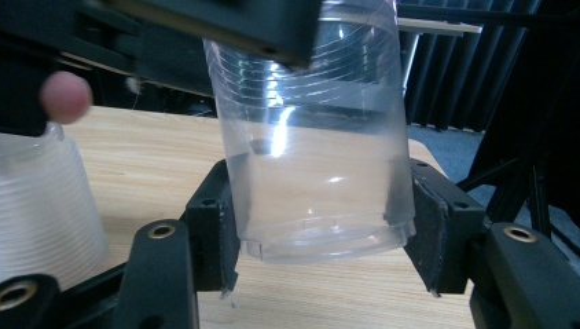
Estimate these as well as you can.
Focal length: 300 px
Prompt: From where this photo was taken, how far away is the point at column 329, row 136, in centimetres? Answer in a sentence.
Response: The distance from the camera to the point at column 329, row 136 is 7.4 cm.

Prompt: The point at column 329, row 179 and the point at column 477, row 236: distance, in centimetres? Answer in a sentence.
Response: The real-world distance between the point at column 329, row 179 and the point at column 477, row 236 is approximately 4.0 cm.

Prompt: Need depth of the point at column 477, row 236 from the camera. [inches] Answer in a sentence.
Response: Measured from the camera, the point at column 477, row 236 is 2.9 in away.

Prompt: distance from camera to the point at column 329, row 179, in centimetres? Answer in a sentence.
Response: Along the camera's viewing axis, the point at column 329, row 179 is 7.6 cm out.

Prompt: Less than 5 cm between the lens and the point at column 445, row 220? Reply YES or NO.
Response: NO

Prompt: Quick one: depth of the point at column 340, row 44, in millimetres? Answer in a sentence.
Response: The point at column 340, row 44 lies at roughly 70 mm from the camera.

